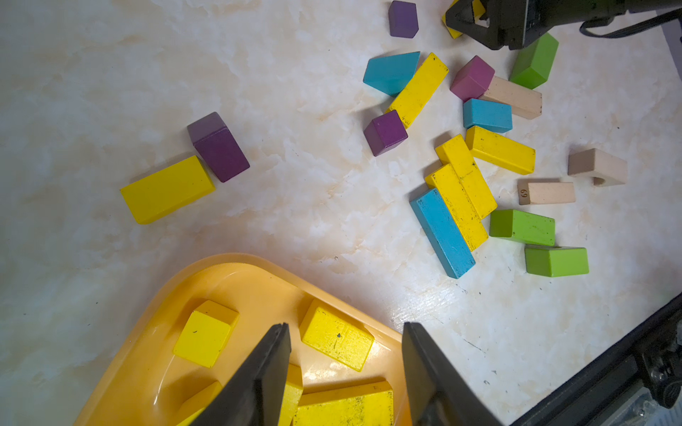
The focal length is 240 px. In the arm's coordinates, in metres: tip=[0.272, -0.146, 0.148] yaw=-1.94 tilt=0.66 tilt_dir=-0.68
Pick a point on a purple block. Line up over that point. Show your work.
Purple block: at (217, 147)
Going straight down, the gripper lands at: (319, 298)
Error right in the picture ≈ -0.083 m
Error up in the picture ≈ 0.108 m
Picture right, in the arm's axes = (cos(yaw), sin(yaw)) = (cos(-1.94), sin(-1.94)) = (-0.361, -0.933)
Picture up, in the arm's axes = (-sin(yaw), cos(yaw)) = (0.933, -0.361)
Move = error right · picture right + error up · picture up = -0.083 · (-0.361, -0.933) + 0.108 · (0.933, -0.361) = (0.131, 0.038) m
Target = tip + move = (0.272, -0.146) + (0.131, 0.038) = (0.403, -0.108) m
Length of the move = √(0.131² + 0.038²) = 0.136 m
Lined up before the move (within 0.02 m)? 0.136 ≥ 0.02, so no
